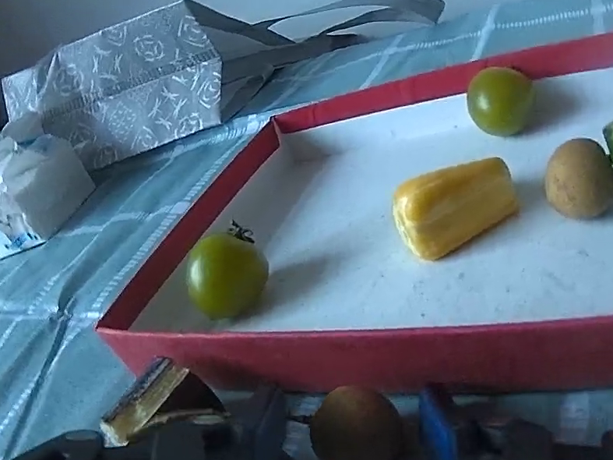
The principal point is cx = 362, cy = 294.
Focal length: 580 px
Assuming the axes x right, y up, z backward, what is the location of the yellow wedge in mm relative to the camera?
(38, 19, -212)

